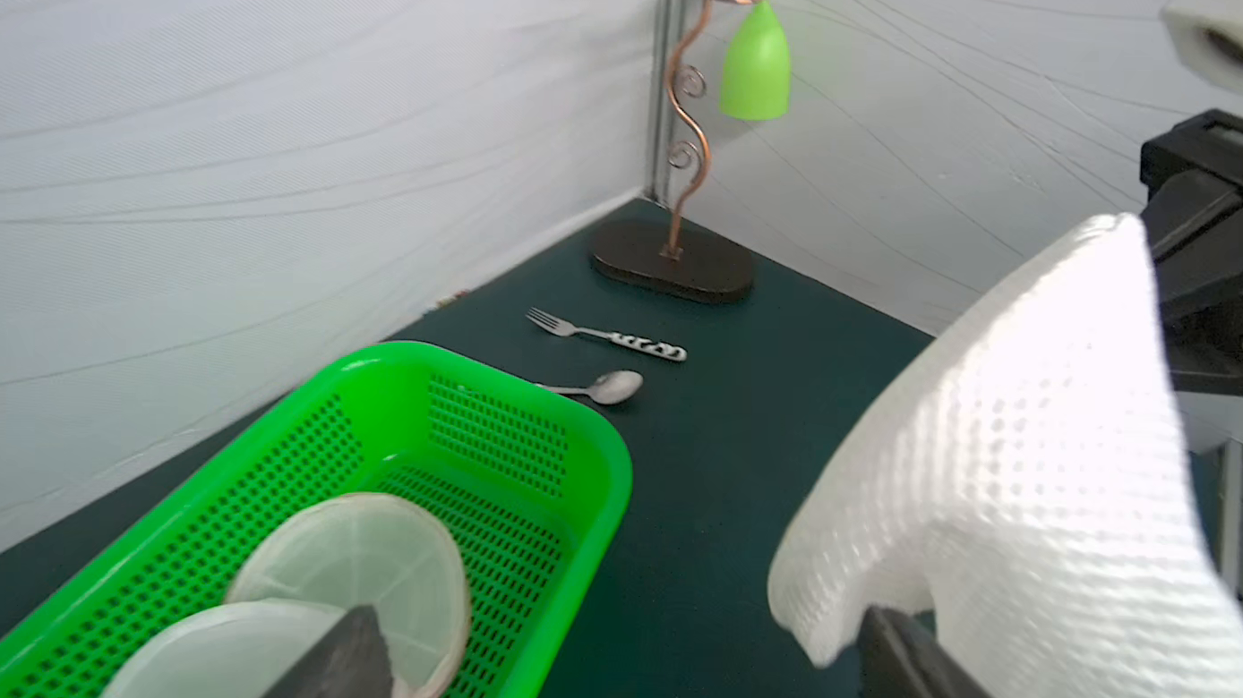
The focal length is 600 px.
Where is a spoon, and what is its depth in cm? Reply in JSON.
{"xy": [615, 386], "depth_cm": 59.7}
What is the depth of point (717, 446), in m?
0.565
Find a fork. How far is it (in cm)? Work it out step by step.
Location: (544, 319)
Edge pixels: (527, 316), (685, 359)
Apparent span = √((685 - 527)² + (359 - 316)²) = 164 px
Physical span ≈ 18.5 cm
Distance = focal length · physical span / apparent span = 600 · 18.5 / 164 = 67.7 cm
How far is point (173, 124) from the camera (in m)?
0.436
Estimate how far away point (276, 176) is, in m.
0.513
